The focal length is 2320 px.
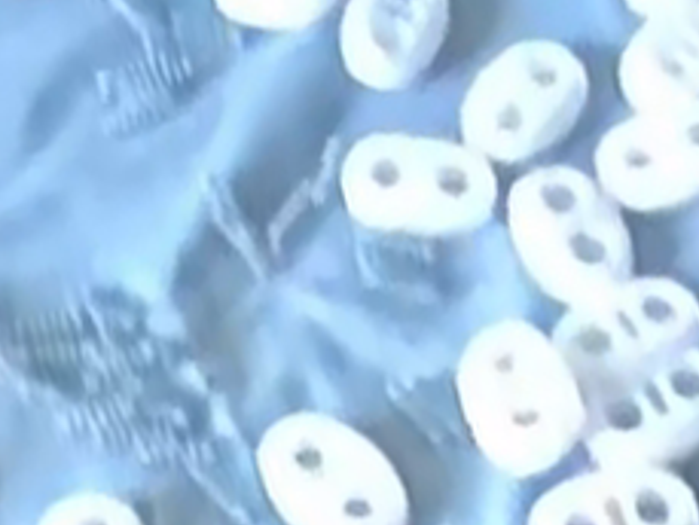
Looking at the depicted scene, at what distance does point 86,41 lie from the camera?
0.363 meters

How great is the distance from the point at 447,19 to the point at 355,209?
39 millimetres

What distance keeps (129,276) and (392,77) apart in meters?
0.052

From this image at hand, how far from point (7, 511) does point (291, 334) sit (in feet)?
0.155

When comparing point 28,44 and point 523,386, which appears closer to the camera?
point 523,386

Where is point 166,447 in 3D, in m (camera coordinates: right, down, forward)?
(-0.025, 0.026, 0.321)

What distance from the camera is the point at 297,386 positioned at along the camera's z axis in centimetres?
32.7

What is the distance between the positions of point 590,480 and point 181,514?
0.056 m

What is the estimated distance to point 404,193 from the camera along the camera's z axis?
342mm

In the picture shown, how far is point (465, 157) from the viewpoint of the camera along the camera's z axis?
0.343m

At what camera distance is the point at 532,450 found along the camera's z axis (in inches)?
12.29

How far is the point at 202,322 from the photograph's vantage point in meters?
0.332

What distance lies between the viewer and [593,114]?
13.62 inches

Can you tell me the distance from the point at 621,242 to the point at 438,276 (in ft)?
0.088

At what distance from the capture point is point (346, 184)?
0.344m

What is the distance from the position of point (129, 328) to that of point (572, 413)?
0.215 feet

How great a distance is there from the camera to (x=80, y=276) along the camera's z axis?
0.339 m

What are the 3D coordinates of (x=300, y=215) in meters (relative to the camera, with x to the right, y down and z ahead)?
(-0.007, -0.007, 0.342)

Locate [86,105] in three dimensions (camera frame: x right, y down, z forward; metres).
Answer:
(-0.040, -0.024, 0.357)
